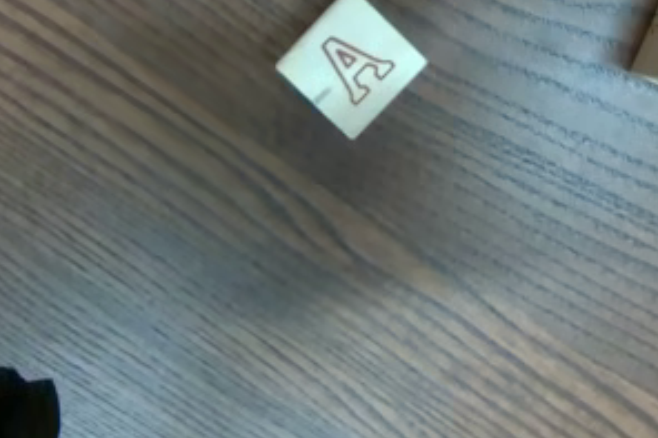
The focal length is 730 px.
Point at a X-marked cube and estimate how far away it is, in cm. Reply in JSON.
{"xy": [350, 65], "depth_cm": 19.3}
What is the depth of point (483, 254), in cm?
23.5
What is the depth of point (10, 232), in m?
0.233
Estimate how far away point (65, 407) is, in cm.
24.5
